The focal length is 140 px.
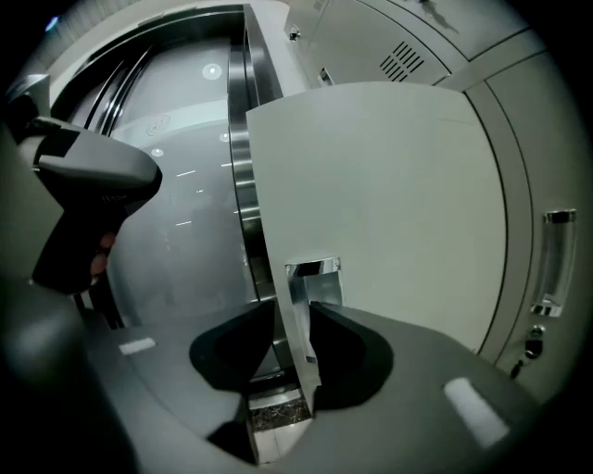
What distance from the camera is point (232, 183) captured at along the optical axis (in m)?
0.476

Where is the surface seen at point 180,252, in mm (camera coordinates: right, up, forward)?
(-416, -61, 416)

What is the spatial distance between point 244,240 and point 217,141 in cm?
42.2

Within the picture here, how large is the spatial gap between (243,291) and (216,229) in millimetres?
243

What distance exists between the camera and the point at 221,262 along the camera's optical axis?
0.457m

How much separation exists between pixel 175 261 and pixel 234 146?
48.8 centimetres

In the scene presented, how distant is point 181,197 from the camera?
16.61 inches

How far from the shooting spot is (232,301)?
0.459 metres

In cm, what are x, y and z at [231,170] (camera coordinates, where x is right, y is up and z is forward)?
(-24.7, 24.5, 47.6)

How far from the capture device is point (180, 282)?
410 millimetres

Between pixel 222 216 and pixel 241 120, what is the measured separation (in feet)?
1.386

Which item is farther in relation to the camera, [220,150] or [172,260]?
[220,150]

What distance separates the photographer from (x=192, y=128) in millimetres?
428

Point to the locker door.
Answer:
[388, 204]

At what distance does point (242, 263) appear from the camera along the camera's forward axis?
0.476 metres

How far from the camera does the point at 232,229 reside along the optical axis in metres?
0.472

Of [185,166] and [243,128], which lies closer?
[185,166]

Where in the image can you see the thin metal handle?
(313, 269)
